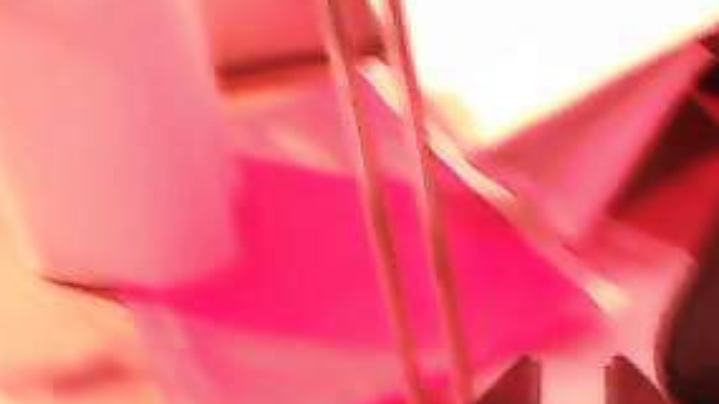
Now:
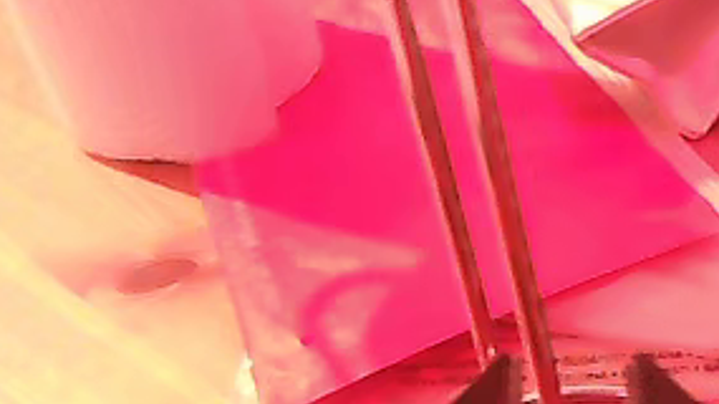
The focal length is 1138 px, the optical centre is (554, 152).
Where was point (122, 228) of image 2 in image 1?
[52, 339]
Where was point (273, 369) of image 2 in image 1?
out of view
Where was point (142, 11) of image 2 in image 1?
[83, 140]
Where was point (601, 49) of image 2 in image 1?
[493, 169]
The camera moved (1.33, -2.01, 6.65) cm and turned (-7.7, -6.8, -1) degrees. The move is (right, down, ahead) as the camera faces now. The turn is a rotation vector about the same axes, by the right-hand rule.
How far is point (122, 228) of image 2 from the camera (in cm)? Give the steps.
In image 1: (52, 339)
Lens distortion: small
With the camera's turn undone = (52, 339) rotated by (7.7, 6.8, 1) degrees = (209, 172)
Shift in x = 209 - 122 = 87 px
Pixels from centre = 209 - 554 = -345 px
Depth = (focal length * move right - pixels from centre * move ahead) / shift = (1138 * 1.33 - (-345) * 6.65) / 87 = (1513.54 - (-2294.25)) / 87 = 3807.79 / 87 = 43.8 cm
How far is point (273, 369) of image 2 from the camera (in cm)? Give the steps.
In image 1: out of view, so can't triangulate
Depth by eye: about 35.3 cm
